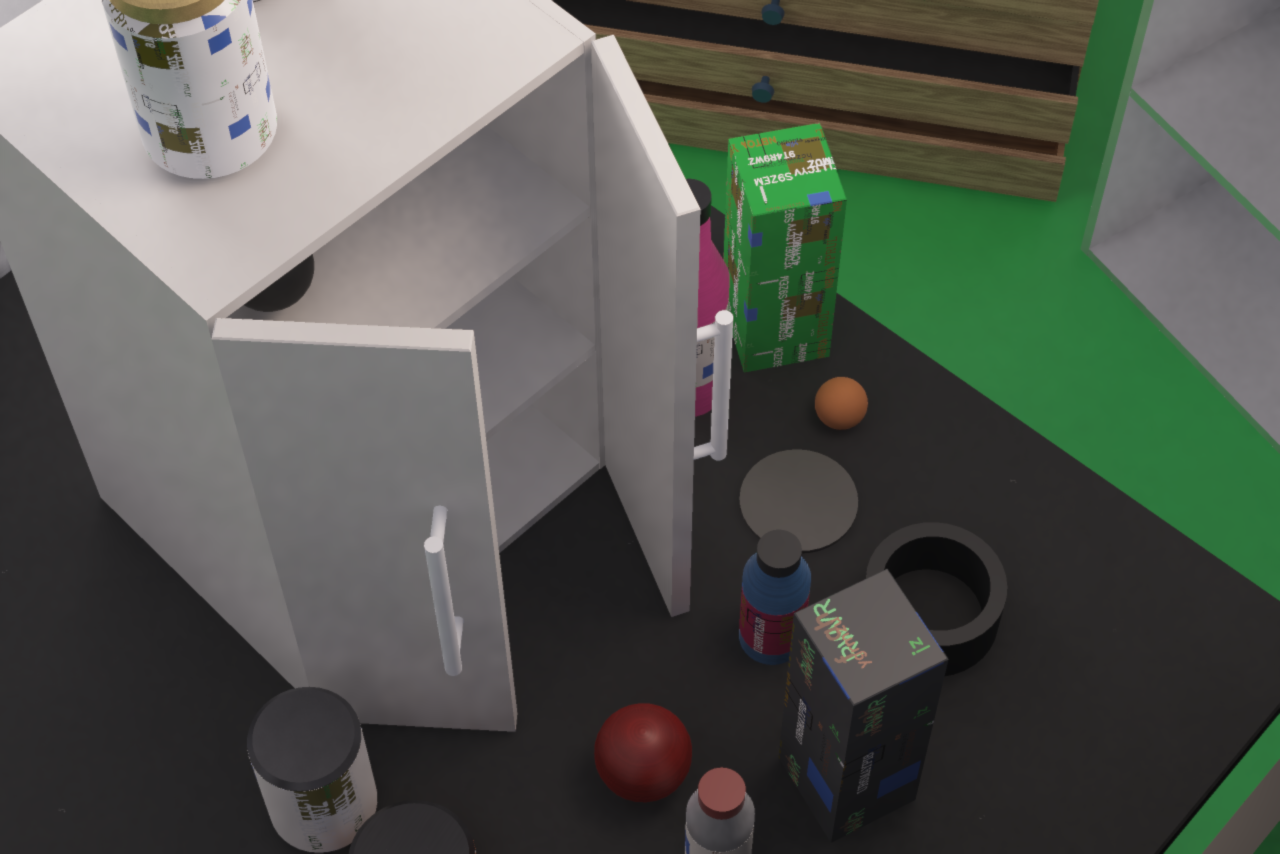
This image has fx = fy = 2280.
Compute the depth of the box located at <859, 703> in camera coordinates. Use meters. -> 1.37 meters
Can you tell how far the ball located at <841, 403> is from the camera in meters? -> 1.70 meters
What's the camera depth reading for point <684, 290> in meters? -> 1.31 meters
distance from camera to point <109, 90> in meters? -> 1.31 meters
